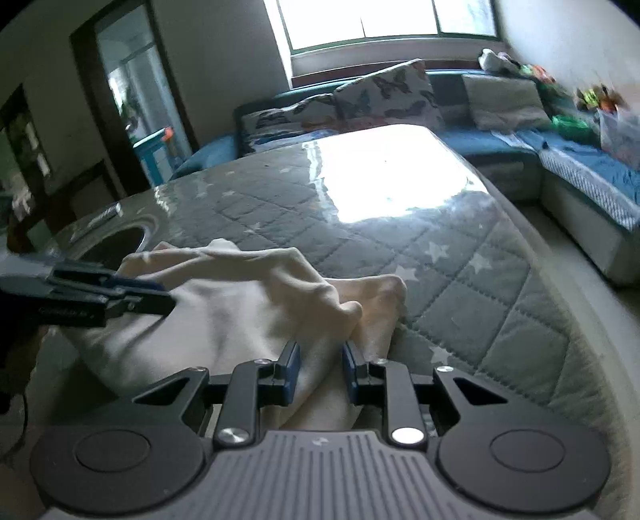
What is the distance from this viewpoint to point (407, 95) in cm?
160.0

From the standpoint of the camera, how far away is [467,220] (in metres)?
0.275

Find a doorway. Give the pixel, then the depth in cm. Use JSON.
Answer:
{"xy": [132, 92], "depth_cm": 307.9}

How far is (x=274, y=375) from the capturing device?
0.326 feet

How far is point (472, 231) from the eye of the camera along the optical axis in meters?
0.260

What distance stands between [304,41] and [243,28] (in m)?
0.898

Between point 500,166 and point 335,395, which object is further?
point 500,166

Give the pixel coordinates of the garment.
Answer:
(256, 296)

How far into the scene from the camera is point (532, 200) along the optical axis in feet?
4.510

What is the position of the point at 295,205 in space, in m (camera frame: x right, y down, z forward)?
(-0.033, -0.094, 0.376)

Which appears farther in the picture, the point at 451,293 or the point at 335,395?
the point at 451,293

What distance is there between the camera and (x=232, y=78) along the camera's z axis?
5.724 feet

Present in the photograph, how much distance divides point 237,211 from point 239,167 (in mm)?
239

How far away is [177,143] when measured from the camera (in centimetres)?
381.9

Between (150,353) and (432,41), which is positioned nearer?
(150,353)

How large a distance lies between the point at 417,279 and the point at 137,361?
0.218 m

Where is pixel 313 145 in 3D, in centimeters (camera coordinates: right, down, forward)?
(-1.7, -27.8, 58.4)

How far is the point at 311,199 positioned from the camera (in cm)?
38.0

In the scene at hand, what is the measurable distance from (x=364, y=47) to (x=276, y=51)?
36.97 inches
